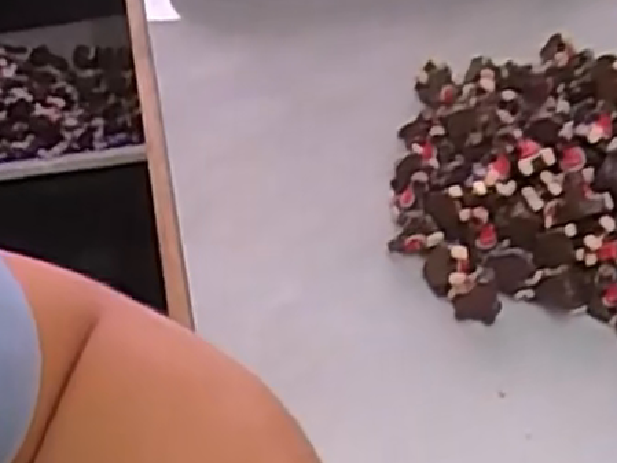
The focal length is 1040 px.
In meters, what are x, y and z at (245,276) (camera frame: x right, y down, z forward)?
(-0.030, 0.021, 0.492)

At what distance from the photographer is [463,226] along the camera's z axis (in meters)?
0.475

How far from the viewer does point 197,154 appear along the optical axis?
1.855 ft

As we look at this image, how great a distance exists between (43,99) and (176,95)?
414 mm

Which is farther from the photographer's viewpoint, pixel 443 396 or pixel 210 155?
pixel 210 155

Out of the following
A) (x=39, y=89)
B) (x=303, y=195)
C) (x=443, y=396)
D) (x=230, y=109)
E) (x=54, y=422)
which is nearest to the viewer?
(x=54, y=422)

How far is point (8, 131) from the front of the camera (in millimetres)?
944

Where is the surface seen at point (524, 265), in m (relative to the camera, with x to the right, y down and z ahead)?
(0.097, 0.015, 0.462)

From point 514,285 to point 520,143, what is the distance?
0.245ft

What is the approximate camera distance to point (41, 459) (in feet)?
1.135

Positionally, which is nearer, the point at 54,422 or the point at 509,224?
the point at 54,422

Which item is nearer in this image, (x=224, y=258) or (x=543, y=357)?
(x=543, y=357)

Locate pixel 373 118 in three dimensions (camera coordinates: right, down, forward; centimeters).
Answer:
(3.5, -6.0, 55.6)

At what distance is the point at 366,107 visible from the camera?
0.571 metres

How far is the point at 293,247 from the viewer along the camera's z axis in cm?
50.4

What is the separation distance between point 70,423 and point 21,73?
721 millimetres

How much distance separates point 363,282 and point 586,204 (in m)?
0.107

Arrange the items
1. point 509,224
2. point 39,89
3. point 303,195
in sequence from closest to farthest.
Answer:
point 509,224
point 303,195
point 39,89

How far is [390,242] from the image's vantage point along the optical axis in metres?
0.480

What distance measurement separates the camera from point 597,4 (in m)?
0.664

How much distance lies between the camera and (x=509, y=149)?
491 millimetres

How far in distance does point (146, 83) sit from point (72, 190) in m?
0.259

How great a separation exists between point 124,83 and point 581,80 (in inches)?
24.39
